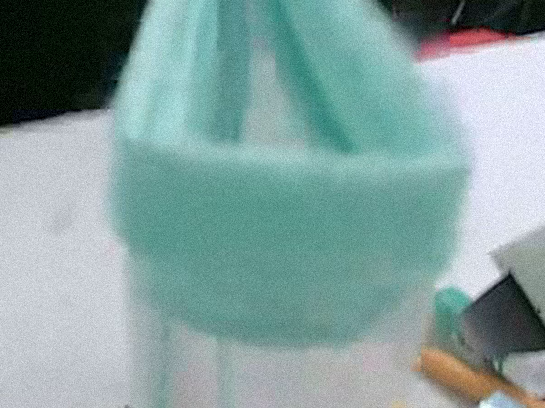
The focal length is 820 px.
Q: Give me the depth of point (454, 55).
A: about 62.8 cm
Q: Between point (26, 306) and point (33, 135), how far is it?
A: about 16.1 cm
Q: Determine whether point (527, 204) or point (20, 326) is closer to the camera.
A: point (20, 326)
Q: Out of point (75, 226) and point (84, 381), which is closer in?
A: point (84, 381)
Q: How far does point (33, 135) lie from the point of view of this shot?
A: about 50.1 cm
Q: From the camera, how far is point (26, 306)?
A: about 37.2 cm
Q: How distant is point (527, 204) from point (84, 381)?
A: about 26.4 cm
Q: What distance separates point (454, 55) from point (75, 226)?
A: about 33.1 cm
